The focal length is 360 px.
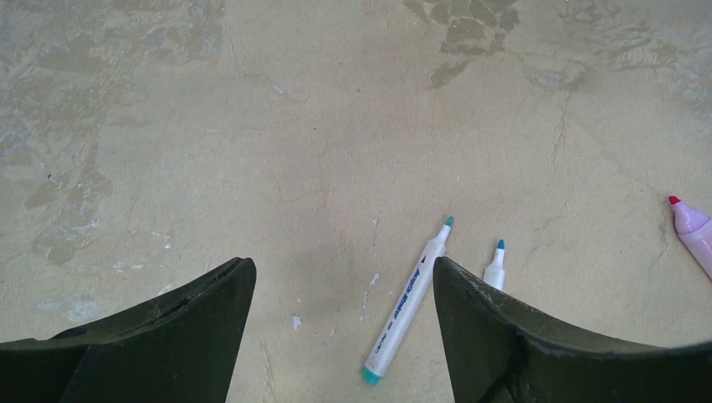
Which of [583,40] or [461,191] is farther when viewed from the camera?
[583,40]

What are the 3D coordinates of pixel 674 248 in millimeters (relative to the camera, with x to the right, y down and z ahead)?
(219, 30, 250)

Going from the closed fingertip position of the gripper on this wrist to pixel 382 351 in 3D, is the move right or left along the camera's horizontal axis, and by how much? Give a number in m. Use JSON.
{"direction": "right", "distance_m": 0.020}

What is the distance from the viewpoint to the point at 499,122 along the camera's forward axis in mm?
253

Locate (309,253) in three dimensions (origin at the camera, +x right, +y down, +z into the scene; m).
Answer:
(-0.032, 0.030, 0.226)

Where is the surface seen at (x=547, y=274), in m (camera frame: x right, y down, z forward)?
(0.124, 0.046, 0.238)

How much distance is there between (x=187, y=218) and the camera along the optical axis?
0.731 ft

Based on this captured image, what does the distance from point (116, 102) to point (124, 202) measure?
6.7cm

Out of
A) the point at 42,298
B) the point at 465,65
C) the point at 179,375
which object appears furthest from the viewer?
the point at 465,65

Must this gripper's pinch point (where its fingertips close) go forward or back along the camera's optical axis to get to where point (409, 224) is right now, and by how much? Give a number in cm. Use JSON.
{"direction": "forward", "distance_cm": 8.7}

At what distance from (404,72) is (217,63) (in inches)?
5.00

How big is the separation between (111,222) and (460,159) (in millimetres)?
225

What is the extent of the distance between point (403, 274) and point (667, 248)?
0.189 meters

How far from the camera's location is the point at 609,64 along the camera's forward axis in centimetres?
27.0

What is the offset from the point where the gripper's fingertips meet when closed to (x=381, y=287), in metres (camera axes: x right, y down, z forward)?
(0.020, 0.028, 0.078)

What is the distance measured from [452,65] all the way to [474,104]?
0.033m

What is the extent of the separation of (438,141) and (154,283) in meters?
0.201

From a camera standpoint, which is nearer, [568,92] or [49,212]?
[49,212]

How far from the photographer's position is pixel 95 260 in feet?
0.701

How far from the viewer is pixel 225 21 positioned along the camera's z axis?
24.7cm

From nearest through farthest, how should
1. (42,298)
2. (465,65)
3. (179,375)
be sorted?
(179,375) → (42,298) → (465,65)

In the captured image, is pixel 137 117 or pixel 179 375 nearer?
pixel 179 375

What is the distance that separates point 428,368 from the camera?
0.726 feet

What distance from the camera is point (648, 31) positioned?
0.913ft

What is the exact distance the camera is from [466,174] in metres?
0.245

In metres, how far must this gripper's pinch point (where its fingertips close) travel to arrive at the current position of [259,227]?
0.096

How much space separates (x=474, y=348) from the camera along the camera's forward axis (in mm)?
96
